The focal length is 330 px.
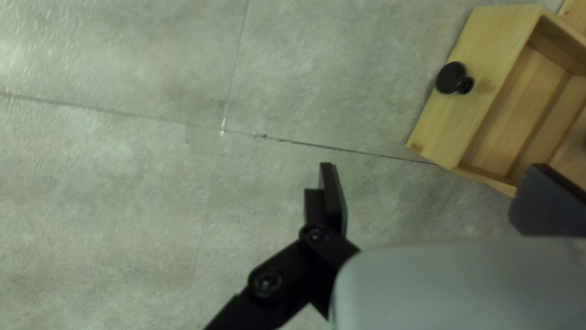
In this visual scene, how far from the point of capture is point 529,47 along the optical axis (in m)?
0.357

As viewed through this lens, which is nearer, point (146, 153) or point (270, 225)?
point (146, 153)

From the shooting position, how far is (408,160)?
14.98 inches

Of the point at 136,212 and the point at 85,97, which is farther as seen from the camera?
the point at 136,212

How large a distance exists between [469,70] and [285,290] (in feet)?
0.973

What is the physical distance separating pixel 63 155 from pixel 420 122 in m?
0.329

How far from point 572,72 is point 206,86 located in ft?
1.332

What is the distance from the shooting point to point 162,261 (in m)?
0.323

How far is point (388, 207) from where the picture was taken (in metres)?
0.400

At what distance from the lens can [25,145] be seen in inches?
9.62

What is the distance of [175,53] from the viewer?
0.255m

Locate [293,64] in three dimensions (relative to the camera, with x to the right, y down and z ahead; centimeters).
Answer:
(0.0, -8.9, 29.0)

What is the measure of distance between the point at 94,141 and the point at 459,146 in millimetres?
312

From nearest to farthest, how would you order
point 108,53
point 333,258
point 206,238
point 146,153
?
point 333,258 < point 108,53 < point 146,153 < point 206,238

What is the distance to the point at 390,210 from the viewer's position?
1.322ft

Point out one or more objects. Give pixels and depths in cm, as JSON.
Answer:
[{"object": "drawer", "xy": [467, 104], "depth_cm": 29.7}]

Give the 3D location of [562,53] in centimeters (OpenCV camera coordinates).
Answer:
(27.7, -11.5, 33.5)

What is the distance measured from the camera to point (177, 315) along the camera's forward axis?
0.356 m
